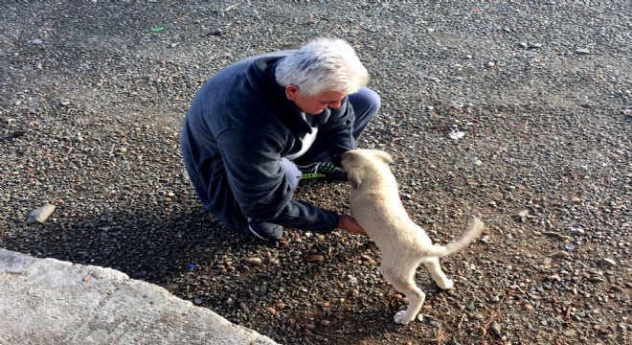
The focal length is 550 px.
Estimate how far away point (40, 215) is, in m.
3.908
